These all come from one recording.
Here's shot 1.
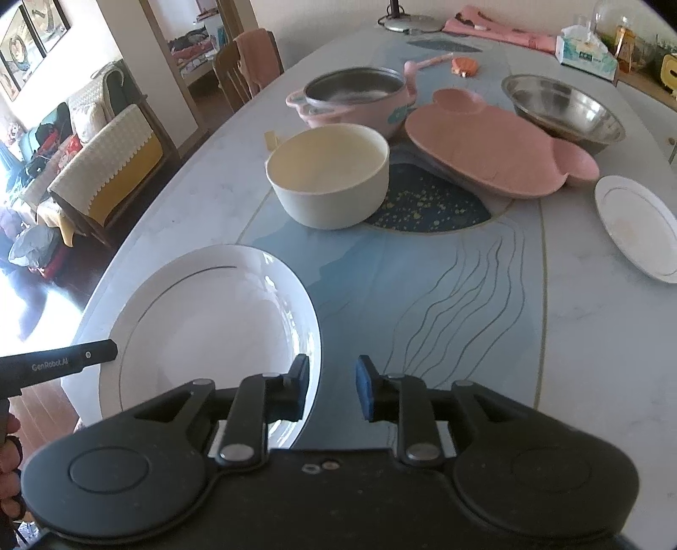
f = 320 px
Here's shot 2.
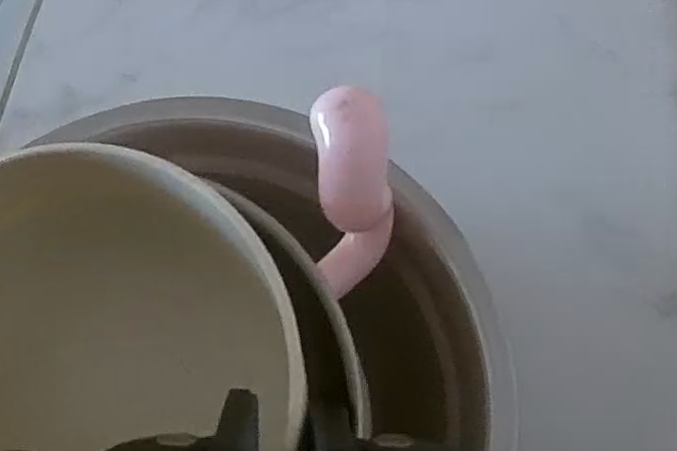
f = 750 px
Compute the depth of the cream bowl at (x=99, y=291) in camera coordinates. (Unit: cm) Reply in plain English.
The cream bowl at (x=99, y=291) appears at a camera distance of 16.7 centimetres.
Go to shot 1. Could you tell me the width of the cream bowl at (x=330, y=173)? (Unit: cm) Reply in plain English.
The real-world width of the cream bowl at (x=330, y=173) is close to 9.9 centimetres.
